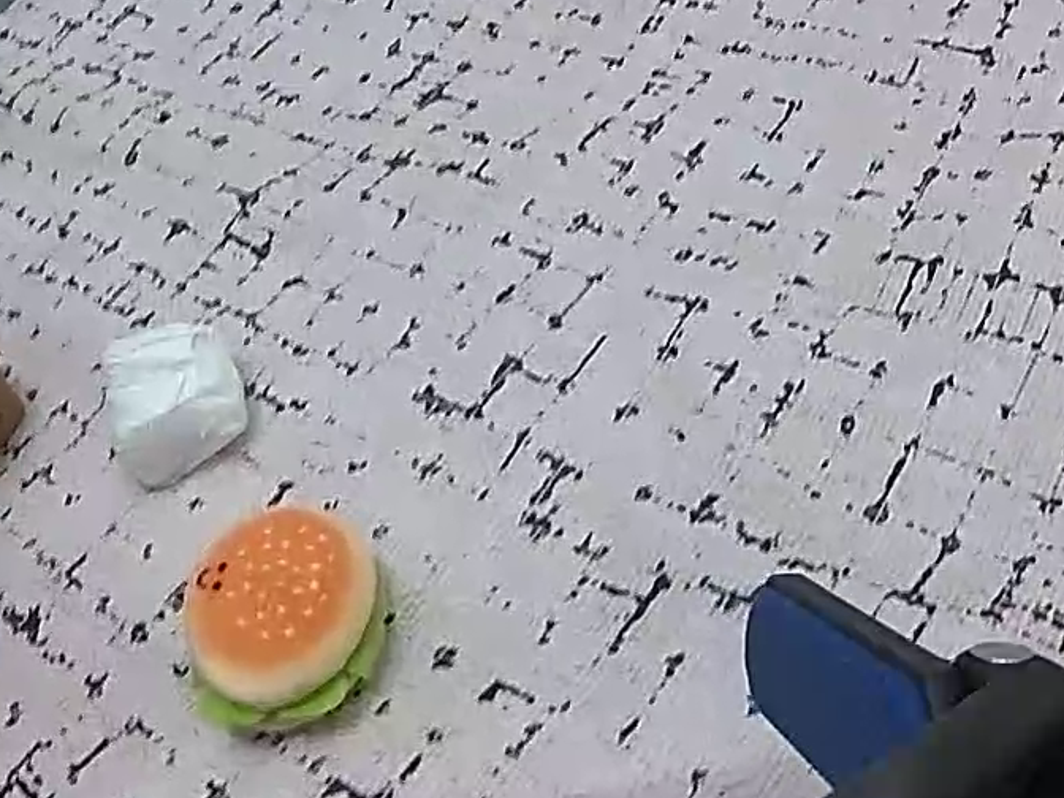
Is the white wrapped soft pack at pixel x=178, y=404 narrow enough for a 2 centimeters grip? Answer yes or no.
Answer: no
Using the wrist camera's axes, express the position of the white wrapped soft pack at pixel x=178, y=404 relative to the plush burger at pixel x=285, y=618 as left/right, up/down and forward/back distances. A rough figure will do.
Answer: left: 4 centimeters, then up: 5 centimeters, then forward: 7 centimeters
